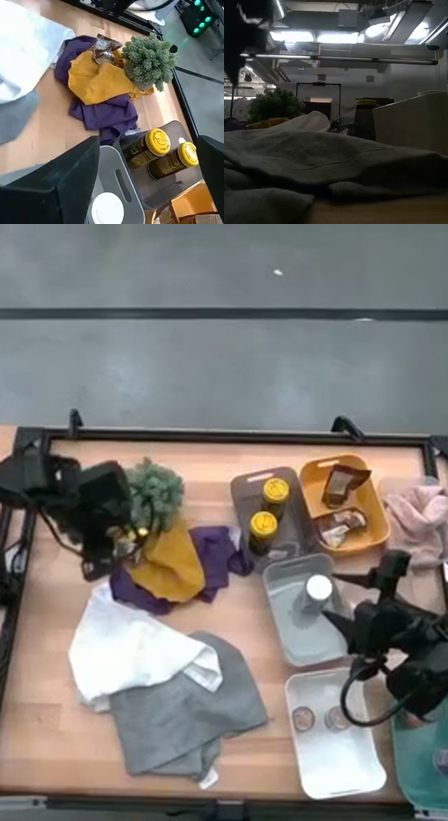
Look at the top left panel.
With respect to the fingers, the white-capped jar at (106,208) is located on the left.
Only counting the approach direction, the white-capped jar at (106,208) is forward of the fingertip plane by 9.8 centimeters.
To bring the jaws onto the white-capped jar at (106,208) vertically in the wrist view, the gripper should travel 14.8 centimeters down.
